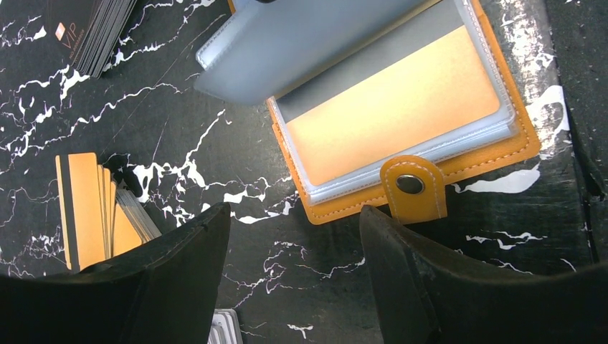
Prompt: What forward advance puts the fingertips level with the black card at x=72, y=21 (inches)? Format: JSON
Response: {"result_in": 5.5}

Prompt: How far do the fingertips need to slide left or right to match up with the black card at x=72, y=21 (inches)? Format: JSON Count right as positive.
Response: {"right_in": -6.2}

